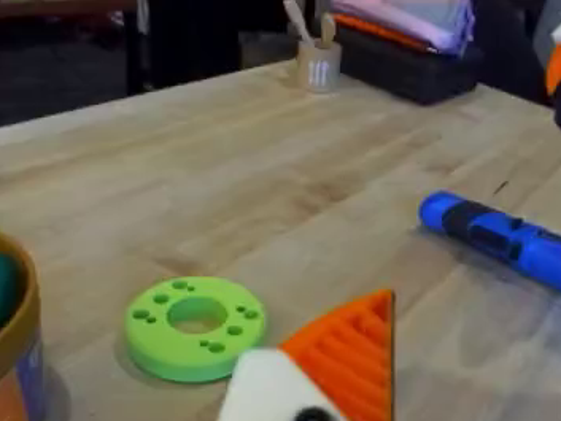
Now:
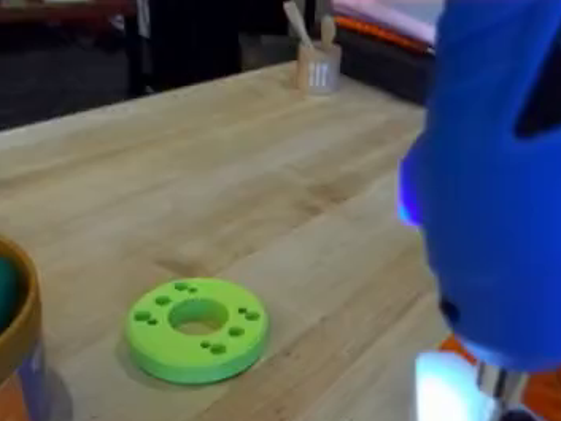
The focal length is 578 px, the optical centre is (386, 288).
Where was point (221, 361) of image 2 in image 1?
[220, 360]
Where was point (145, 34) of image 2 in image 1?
[144, 30]
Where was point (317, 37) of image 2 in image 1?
[317, 35]
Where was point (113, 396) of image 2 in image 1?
[111, 394]
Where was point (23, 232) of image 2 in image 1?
[21, 229]
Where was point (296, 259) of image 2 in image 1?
[295, 258]
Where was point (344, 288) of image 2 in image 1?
[342, 287]
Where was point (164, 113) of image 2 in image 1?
[163, 111]
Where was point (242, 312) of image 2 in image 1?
[241, 310]
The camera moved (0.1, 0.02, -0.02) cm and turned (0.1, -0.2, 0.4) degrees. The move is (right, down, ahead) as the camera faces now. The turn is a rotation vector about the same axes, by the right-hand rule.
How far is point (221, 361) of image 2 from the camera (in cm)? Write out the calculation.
In image 1: (220, 360)
Lens distortion: small
With the camera's turn undone = (220, 360) rotated by (-0.1, 0.2, -0.4) degrees = (223, 362)
Shift in x = 223 - 221 = 2 px, too small to triangulate
Estimated depth: about 35.6 cm
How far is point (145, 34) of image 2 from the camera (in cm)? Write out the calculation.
In image 1: (144, 30)
Lens distortion: small
With the camera's turn undone = (144, 30) rotated by (-0.1, 0.2, -0.4) degrees = (145, 33)
Shift in y = 33 - 34 = -1 px, too small to triangulate
Estimated depth: about 243.7 cm
